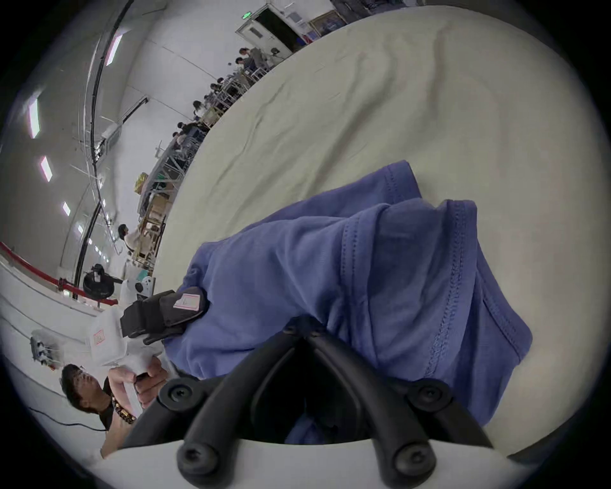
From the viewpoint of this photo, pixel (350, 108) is 17.2cm away.
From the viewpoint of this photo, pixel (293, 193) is 18.3cm away.
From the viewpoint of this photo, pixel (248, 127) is 39.7cm away.
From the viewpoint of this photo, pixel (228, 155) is 40.5cm away.
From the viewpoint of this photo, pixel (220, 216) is 29.0cm away.
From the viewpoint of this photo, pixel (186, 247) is 38.5cm away.
